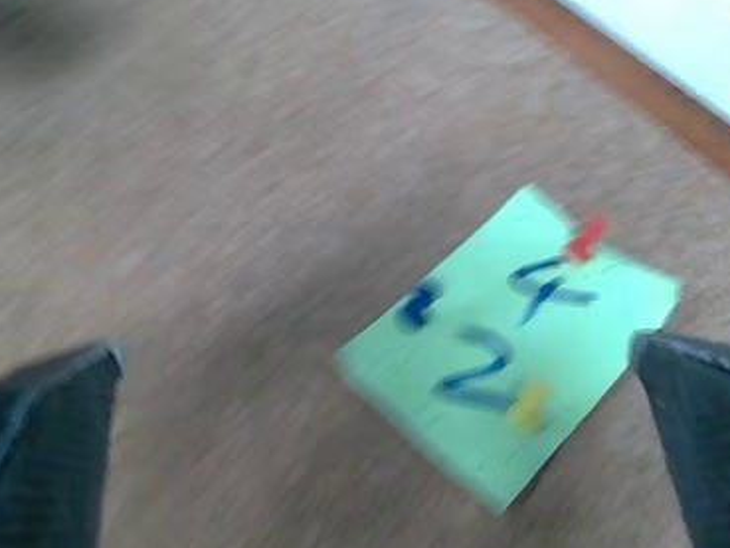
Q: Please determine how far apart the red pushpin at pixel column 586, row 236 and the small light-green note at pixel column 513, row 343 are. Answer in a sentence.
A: Going straight from the red pushpin at pixel column 586, row 236 to the small light-green note at pixel column 513, row 343 covers 4.2 centimeters.
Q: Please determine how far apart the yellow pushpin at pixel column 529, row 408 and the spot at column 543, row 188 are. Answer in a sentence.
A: Going straight from the yellow pushpin at pixel column 529, row 408 to the spot at column 543, row 188 covers 7.1 centimeters.
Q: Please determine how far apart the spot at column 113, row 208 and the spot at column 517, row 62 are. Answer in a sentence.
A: Going straight from the spot at column 113, row 208 to the spot at column 517, row 62 covers 13.6 centimeters.
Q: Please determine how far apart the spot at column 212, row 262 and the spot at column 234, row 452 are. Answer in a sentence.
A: Going straight from the spot at column 212, row 262 to the spot at column 234, row 452 covers 5.2 centimeters.
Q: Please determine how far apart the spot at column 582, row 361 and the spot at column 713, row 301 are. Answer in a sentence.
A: Going straight from the spot at column 582, row 361 to the spot at column 713, row 301 covers 4.4 centimeters.
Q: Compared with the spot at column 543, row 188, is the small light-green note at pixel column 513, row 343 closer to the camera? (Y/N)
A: Y
